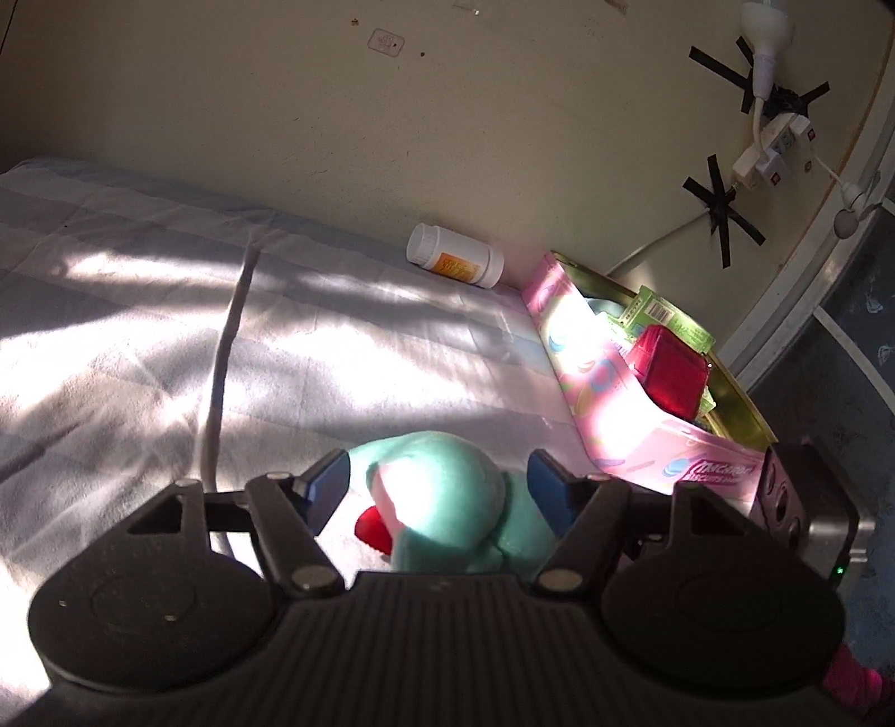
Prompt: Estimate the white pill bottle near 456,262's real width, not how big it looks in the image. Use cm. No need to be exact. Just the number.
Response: 5

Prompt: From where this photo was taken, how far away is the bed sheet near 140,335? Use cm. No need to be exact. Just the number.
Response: 21

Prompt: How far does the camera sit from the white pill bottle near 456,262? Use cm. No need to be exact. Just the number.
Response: 45

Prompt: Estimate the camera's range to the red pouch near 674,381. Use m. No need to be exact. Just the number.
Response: 0.38

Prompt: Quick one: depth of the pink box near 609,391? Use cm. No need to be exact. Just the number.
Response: 32

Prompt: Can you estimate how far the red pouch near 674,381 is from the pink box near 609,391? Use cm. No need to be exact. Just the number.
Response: 12

